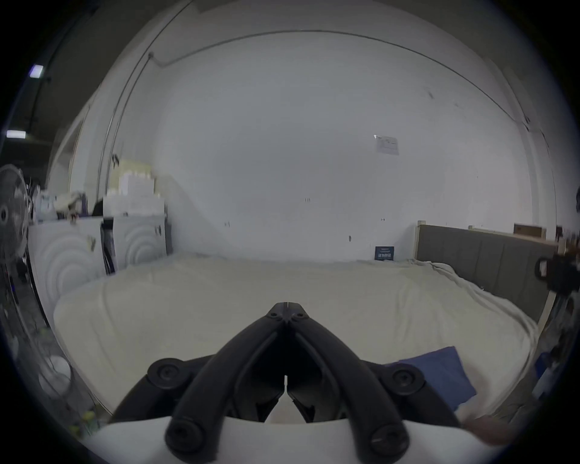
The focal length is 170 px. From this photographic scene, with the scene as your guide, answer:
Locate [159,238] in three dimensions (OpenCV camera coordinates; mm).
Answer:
(-1112, 49, 1182)

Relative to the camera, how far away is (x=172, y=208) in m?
1.369

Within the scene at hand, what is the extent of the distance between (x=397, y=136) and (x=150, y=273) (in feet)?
6.801

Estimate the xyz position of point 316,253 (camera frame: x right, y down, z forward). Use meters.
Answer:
(0.201, 0.158, 1.294)

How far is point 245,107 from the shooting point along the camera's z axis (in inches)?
47.90

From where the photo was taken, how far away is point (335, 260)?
1.288 m

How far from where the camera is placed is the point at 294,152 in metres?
1.237

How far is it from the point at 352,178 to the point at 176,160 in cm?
160.1

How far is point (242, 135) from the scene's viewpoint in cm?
125.1

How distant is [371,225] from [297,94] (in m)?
1.281

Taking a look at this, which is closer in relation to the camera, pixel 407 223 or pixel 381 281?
pixel 381 281

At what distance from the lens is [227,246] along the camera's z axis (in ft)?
4.416

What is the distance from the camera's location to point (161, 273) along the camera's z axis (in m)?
0.762

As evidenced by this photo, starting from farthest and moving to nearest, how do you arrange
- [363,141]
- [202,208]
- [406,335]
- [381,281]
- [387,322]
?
[202,208] > [363,141] > [381,281] > [387,322] > [406,335]

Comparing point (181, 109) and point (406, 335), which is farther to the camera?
point (181, 109)

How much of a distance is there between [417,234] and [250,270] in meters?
1.297

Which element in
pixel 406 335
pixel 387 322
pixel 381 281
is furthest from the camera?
pixel 381 281

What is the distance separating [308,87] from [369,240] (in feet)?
4.670

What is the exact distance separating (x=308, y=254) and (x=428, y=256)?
35.92 inches

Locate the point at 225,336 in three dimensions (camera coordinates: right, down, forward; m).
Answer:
(-0.181, 0.289, 0.397)

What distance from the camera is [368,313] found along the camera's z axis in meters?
0.520

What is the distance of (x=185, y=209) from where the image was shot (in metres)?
1.358
